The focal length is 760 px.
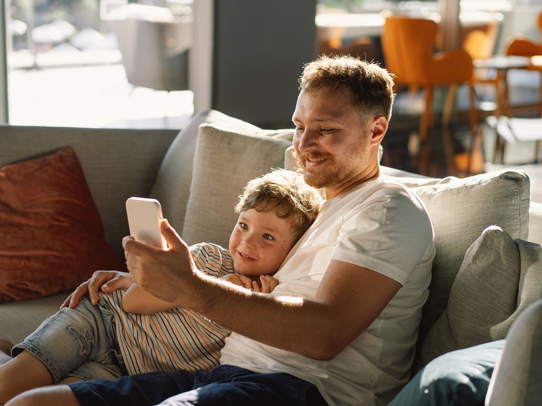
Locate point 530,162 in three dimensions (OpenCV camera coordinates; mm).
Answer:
(2012, -314, 5945)

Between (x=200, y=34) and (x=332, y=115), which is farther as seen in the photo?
(x=200, y=34)

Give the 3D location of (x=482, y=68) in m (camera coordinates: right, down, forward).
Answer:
(2.15, -1.36, 7.77)

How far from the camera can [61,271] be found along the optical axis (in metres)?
2.38

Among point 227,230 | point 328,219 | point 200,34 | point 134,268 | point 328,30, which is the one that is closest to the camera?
point 134,268

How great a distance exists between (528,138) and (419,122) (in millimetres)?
1090

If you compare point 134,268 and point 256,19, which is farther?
point 256,19

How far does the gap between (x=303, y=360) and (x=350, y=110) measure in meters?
0.55

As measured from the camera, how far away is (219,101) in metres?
5.79

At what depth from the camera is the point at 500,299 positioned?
1446 millimetres

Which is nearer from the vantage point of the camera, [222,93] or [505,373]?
[505,373]

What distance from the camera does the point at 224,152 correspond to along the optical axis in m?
2.32

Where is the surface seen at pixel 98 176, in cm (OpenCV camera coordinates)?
(-60, -9, 264)

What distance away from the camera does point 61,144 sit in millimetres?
2634

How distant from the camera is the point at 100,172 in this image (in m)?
2.65

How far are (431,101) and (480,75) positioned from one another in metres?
1.28

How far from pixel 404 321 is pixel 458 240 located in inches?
9.1

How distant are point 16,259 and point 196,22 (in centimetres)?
367

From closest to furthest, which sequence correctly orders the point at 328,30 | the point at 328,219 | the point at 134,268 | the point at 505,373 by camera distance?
the point at 505,373 → the point at 134,268 → the point at 328,219 → the point at 328,30

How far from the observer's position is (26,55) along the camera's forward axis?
501cm

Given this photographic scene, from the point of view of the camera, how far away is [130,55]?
18.3 feet

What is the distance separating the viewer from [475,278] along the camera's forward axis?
4.85 feet

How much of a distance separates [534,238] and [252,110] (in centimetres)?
437
